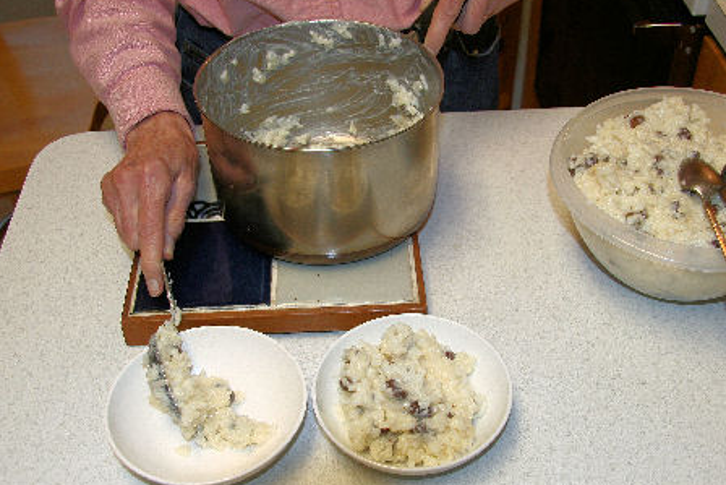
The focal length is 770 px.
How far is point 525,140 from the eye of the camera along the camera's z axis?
47.3 inches

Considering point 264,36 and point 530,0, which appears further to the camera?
point 530,0

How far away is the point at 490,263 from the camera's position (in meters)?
1.00

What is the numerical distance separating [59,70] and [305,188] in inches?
56.3

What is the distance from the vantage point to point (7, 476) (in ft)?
2.57

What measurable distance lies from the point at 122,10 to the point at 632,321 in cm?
84

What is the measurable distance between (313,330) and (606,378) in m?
0.35

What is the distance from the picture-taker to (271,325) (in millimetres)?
907

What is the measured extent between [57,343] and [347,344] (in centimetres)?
35

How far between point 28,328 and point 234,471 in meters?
0.35

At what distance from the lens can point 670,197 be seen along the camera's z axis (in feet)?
2.98

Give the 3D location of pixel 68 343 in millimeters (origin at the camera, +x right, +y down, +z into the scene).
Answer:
(-345, 119, 918)

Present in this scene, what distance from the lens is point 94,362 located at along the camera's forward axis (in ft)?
2.94

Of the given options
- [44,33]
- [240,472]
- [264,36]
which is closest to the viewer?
[240,472]

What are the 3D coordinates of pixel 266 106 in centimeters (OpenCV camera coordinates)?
(-14, -20, 114)

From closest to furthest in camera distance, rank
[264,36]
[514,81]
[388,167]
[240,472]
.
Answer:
[240,472] < [388,167] < [264,36] < [514,81]

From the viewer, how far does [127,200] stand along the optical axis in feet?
3.08

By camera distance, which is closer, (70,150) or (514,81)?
(70,150)

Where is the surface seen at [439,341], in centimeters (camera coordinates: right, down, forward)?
(9, 11, 85)

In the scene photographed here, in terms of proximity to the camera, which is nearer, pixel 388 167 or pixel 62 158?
pixel 388 167

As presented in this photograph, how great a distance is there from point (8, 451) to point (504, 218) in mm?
669

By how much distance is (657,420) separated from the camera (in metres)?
0.80

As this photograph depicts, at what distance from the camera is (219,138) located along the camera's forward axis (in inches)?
33.8
